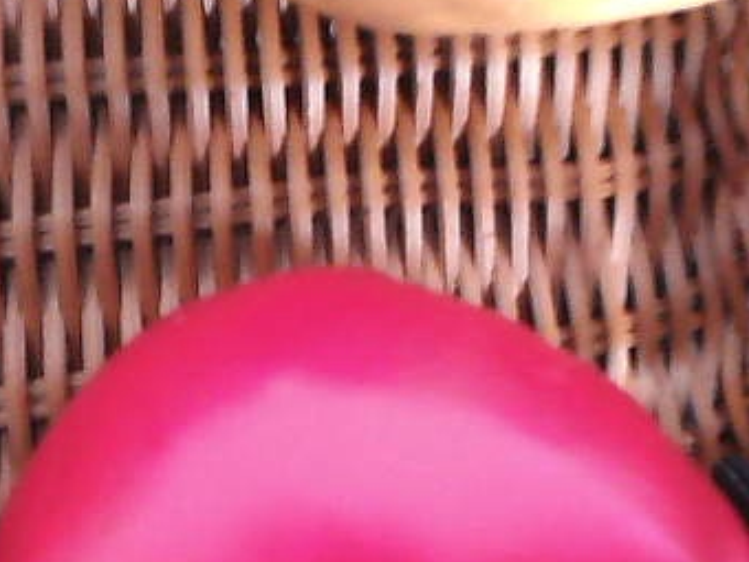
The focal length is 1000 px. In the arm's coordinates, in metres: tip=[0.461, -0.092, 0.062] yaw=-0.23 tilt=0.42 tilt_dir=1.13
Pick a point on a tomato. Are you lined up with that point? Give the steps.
Tomato: at (340, 496)
Where the gripper would land: (352, 491)
Offset right in the image ~ -0.005 m
Offset up in the image ~ 0.009 m
Image right, in the arm's axes = (cos(yaw), sin(yaw)) = (cos(-0.23), sin(-0.23)) = (0.974, -0.228)
Image up, in the arm's axes = (-sin(yaw), cos(yaw)) = (0.228, 0.974)
Move = offset right * image right + offset up * image up = -0.005 * (0.974, -0.228) + 0.009 * (0.228, 0.974) = (-0.003, 0.010) m
New position = tip + move = (0.461, -0.092) + (-0.003, 0.010) = (0.458, -0.082) m
Distance to move = sqrt((-0.003)**2 + 0.010**2) = 0.010 m
Lined up (within 0.02 m)? 0.010 < 0.02, so yes
